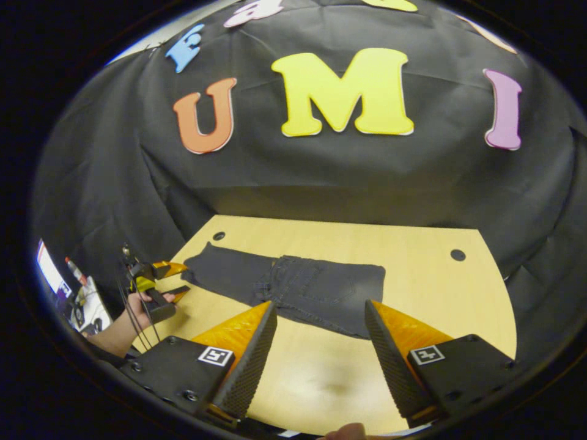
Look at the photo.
Which has more distance from the camera: the pale wooden counter at x=417, y=275 or the surface at x=186, y=179? the surface at x=186, y=179
Depth reading at the surface at x=428, y=97? 329 millimetres
So how far away from us is the surface at x=257, y=153 in this picture? 619 millimetres
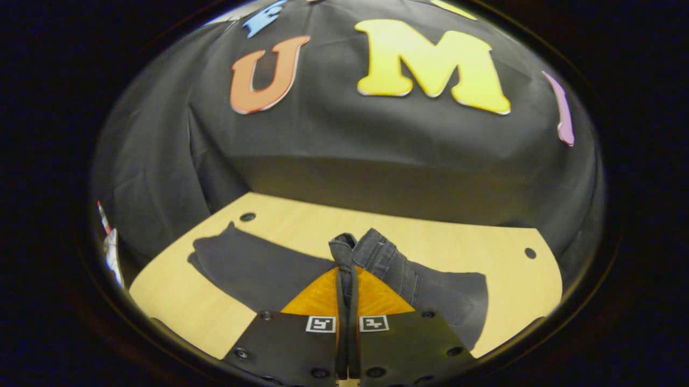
Which has more distance from the camera: the surface at x=241, y=287 or the dark denim jeans at x=253, y=269? the dark denim jeans at x=253, y=269
Depth reading at the surface at x=386, y=321? 61 millimetres
So how far away from us is the surface at x=452, y=194 in this picture? 403 millimetres
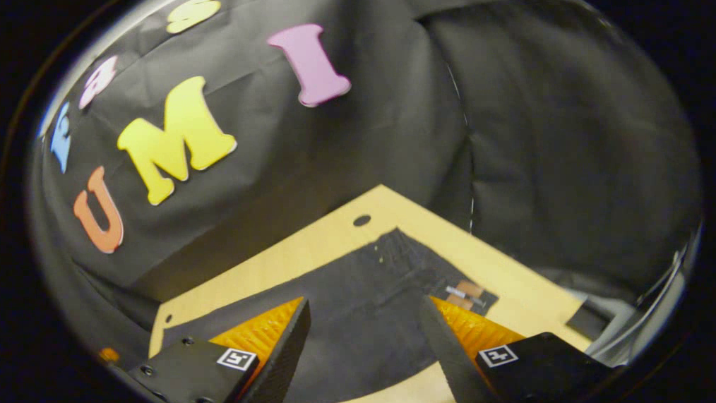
Which has more distance from the camera: the dark jeans at x=348, y=315 or the surface at x=257, y=71? the surface at x=257, y=71
Depth reading at the surface at x=294, y=47? 507 millimetres
So how far away from us is the surface at x=383, y=133 in this picture? 712 millimetres
